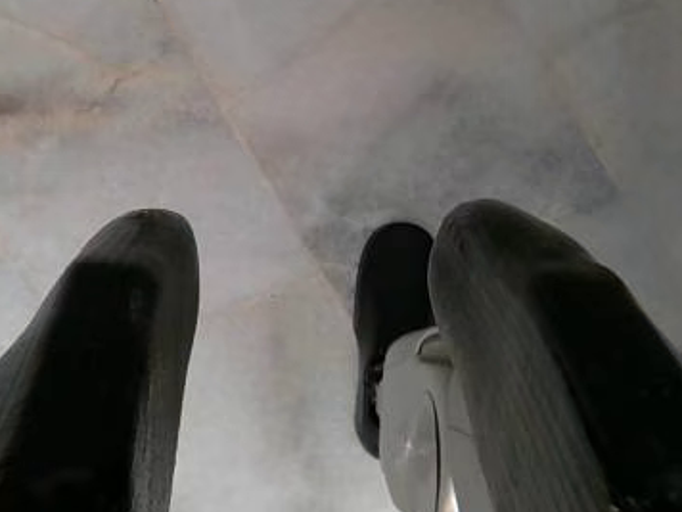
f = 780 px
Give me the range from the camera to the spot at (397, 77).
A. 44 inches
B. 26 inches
B
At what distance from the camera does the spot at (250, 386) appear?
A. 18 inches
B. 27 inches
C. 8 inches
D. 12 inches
B
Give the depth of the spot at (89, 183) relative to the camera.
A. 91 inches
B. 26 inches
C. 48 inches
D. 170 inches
B
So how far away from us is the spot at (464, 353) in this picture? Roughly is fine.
4 inches
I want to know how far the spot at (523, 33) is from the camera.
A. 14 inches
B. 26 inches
B
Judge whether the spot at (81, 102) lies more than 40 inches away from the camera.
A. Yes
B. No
B
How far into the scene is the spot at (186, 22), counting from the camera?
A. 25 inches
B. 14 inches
A
